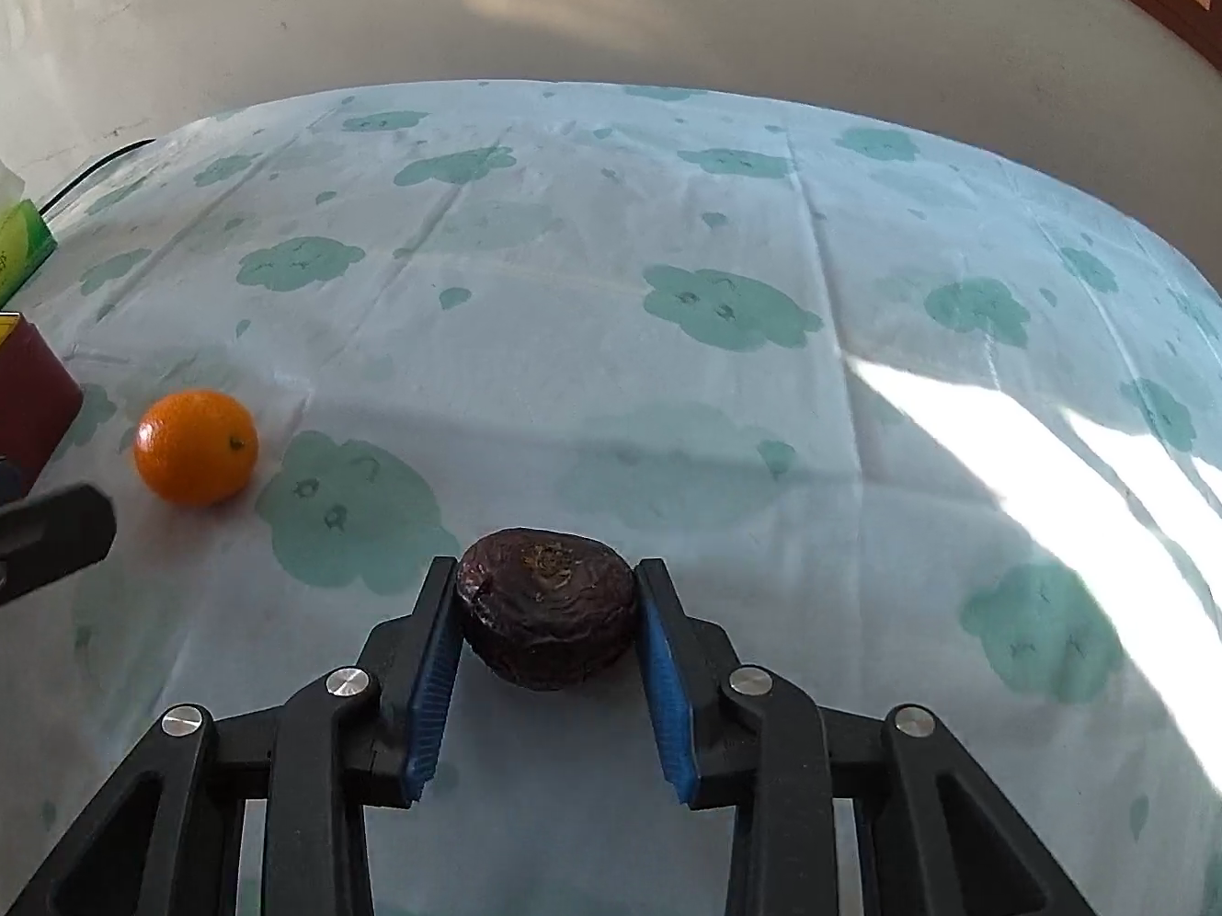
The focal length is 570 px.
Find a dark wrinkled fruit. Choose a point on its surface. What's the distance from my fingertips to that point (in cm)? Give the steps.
Where the fingertips would meet: at (550, 586), depth ≈ 12.9 cm
Dark wrinkled fruit: at (548, 608), depth ≈ 10.0 cm
Forward = object depth - fingertip depth = 10.0 - 12.9 = -2.9 cm
Right of the fingertips ≈ -0.1 cm
Down from the fingertips ≈ -0.4 cm
Distance = √(forward² + right² + down²) = √((-2.9)² + (-0.1)² + (-0.4)²) = 2.9 cm
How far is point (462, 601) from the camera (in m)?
0.10
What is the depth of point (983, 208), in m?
0.25
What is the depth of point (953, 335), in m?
0.18
